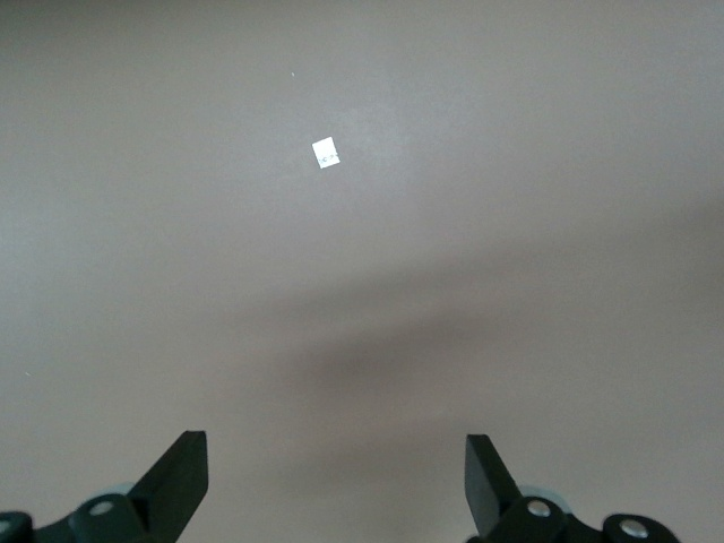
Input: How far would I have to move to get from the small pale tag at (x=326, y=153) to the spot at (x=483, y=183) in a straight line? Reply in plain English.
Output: It's about 0.183 m.
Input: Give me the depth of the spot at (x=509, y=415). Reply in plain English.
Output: I'd say 0.558 m.
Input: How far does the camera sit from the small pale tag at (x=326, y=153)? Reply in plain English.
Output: The depth is 0.497 m.
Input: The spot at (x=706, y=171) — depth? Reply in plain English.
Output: Close to 0.494 m.
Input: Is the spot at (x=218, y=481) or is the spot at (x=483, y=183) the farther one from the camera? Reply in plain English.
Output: The farther one is the spot at (x=218, y=481).
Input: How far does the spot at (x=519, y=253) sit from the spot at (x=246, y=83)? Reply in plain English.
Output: Roughly 0.368 m.
